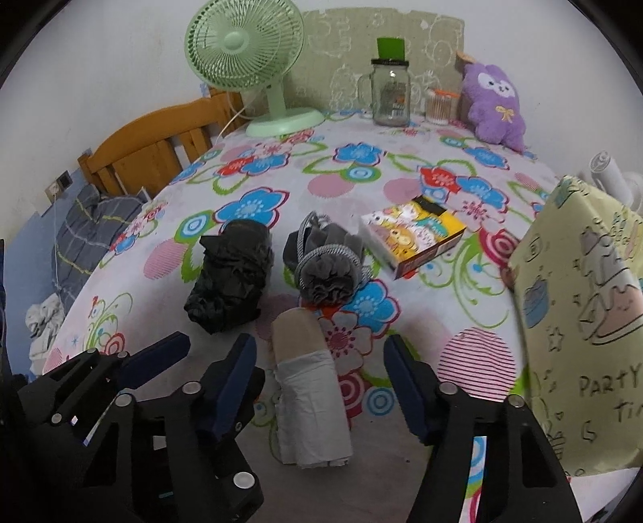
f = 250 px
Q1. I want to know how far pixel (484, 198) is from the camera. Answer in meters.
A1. I'd say 0.230 m.

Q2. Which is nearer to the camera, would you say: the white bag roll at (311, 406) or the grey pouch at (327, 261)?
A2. The closer one is the white bag roll.

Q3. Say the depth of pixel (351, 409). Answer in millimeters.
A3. Around 122 mm.

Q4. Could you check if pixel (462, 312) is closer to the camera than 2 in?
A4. no

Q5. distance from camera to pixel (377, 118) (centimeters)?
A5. I'd say 39.8 cm.

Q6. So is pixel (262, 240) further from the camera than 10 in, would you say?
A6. no

